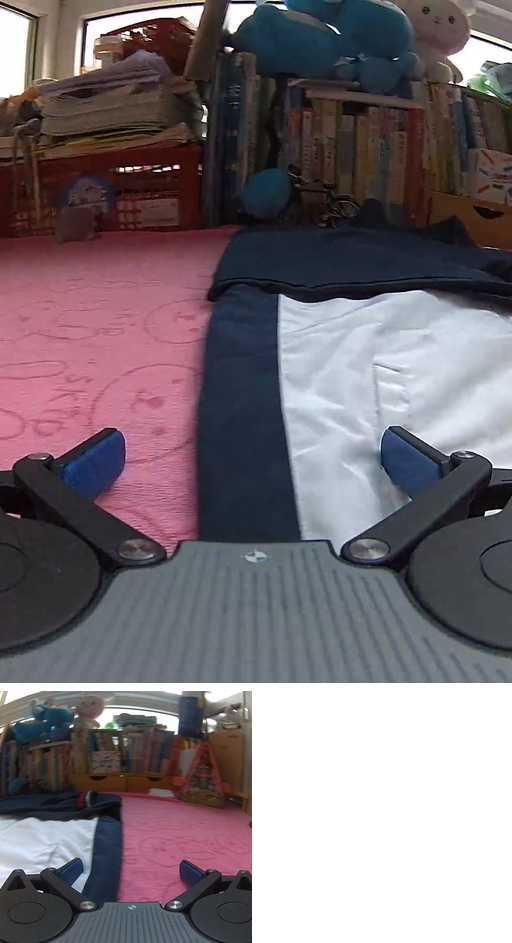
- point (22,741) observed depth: 19.9 inches
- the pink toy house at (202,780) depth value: 18.3 inches
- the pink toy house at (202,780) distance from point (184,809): 6.1 inches
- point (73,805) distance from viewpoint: 13.5 inches
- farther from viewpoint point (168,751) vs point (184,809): point (168,751)
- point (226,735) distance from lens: 17.8 inches
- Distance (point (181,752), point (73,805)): 21.1 inches
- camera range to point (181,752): 24.1 inches
